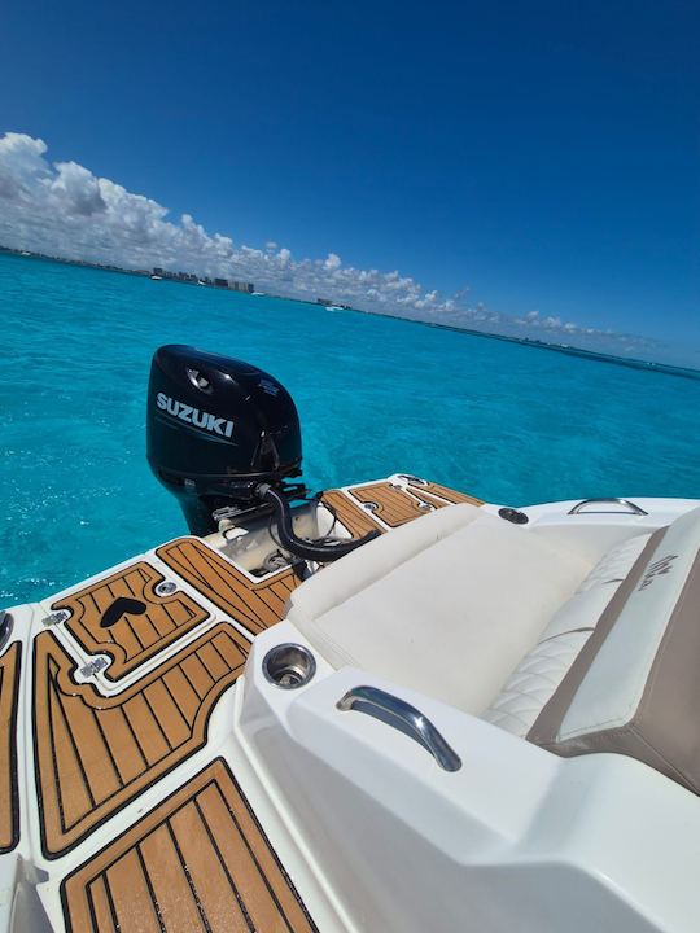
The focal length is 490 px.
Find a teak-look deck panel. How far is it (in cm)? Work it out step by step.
Position in the image: (119, 731)
Edge pixels: (39, 796), (241, 635)
Size in the image = sqrt((241 - 39)^2 + (796 - 635)^2) = 258 px
Physical size: about 53.6 cm
Distance from the camera = focal length * physical size / size in the image = 490 * 53.6 / 258 = 101.8 cm
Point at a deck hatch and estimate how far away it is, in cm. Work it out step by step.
Position in the image: (128, 617)
Edge pixels: (65, 622), (206, 610)
Size in the image = sqrt((206 - 65)^2 + (622 - 610)^2) = 142 px
Physical size: about 36.7 cm
Distance from the camera = focal length * physical size / size in the image = 490 * 36.7 / 142 = 126.6 cm
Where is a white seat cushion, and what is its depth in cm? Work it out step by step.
Position in the image: (442, 609)
Edge pixels: (305, 633), (585, 575)
Size in the image = sqrt((585 - 305)^2 + (633 - 575)^2) = 286 px
Physical size: about 59.5 cm
Distance from the camera = focal length * physical size / size in the image = 490 * 59.5 / 286 = 101.9 cm
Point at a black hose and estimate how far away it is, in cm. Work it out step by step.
Position in the image: (298, 542)
Edge pixels: (257, 495), (344, 556)
Size in the image = sqrt((344 - 257)^2 + (556 - 495)^2) = 106 px
Physical size: about 29.3 cm
Distance from the camera = focal length * physical size / size in the image = 490 * 29.3 / 106 = 135.4 cm
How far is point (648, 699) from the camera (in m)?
0.645
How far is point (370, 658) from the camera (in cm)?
90.2
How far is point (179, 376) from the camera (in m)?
1.631
